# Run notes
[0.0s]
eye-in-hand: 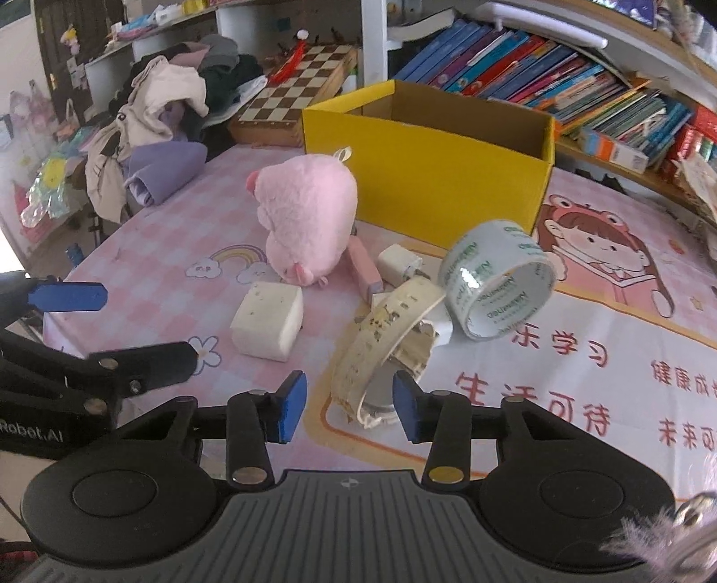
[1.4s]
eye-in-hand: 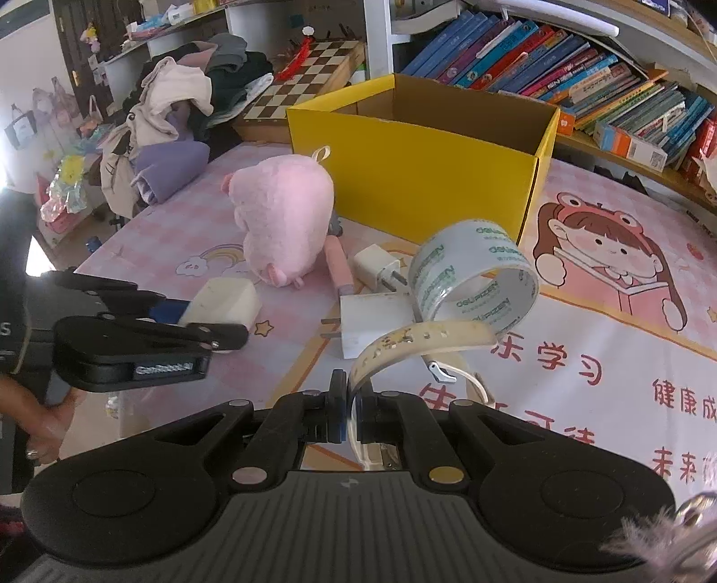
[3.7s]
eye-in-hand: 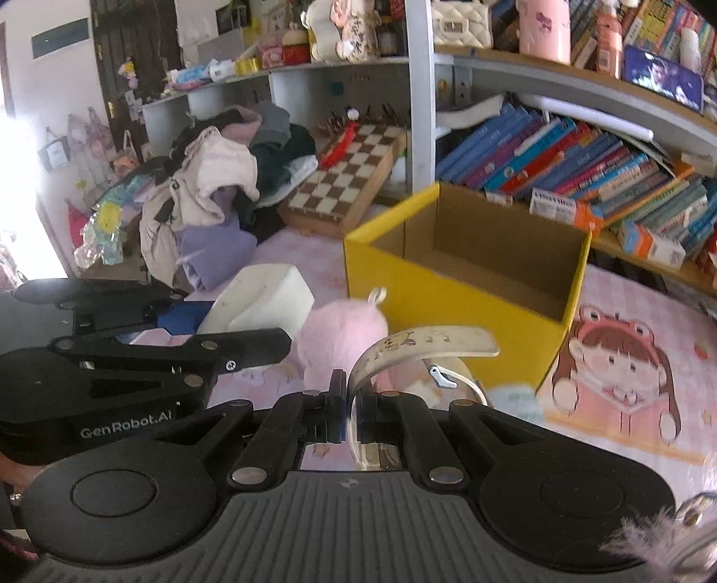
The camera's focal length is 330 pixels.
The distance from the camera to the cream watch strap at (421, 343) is 0.119 metres.
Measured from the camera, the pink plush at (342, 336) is 0.272 metres away.
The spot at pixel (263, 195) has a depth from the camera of 0.596 metres.
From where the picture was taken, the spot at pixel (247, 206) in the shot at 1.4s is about 0.241 metres away.
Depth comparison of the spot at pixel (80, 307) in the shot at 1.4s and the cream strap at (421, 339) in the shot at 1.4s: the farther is the spot at pixel (80, 307) in the shot at 1.4s.
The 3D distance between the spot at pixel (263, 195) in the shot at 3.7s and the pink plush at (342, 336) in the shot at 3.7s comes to 0.421 metres.
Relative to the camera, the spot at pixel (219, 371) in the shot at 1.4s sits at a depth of 0.236 metres.
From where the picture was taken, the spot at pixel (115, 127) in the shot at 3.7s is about 1.722 metres away.
